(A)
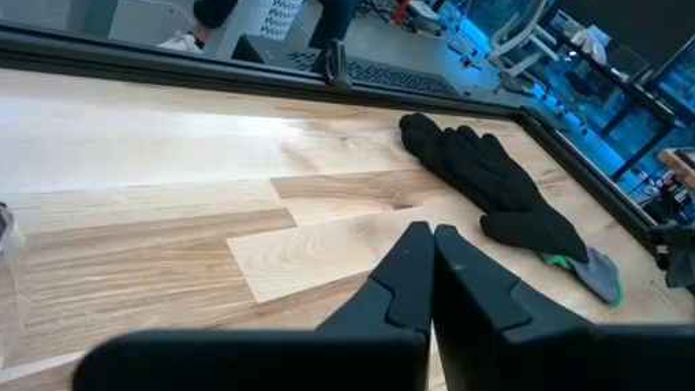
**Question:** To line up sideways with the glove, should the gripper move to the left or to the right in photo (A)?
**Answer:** Right.

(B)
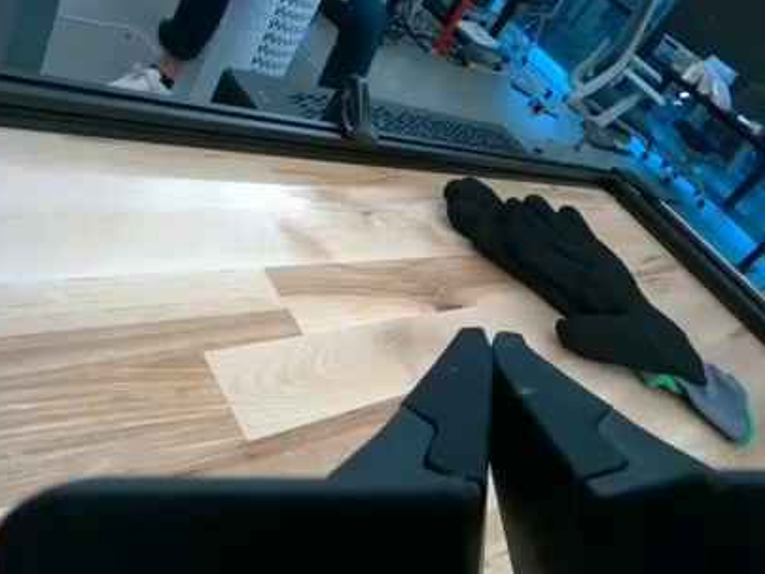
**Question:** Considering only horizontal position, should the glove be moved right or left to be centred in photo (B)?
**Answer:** Left.

